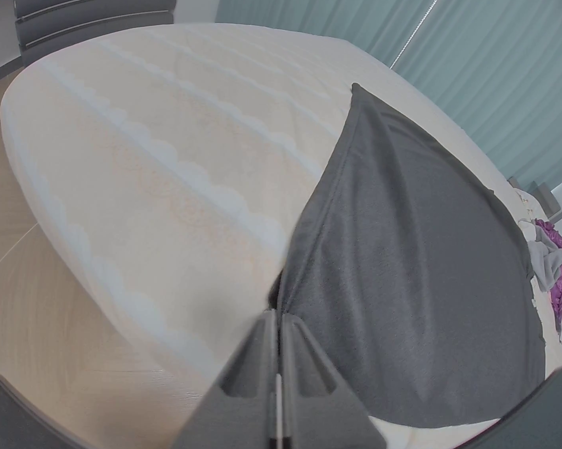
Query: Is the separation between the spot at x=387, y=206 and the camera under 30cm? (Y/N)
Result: Y
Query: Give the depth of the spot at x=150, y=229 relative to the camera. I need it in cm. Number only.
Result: 9.9
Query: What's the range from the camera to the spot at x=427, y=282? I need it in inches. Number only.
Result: 5.1
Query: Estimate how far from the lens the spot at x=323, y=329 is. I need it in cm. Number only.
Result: 9.8
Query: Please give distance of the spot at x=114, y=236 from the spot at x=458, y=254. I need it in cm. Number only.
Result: 27.4
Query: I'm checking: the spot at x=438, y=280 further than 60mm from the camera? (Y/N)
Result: Y
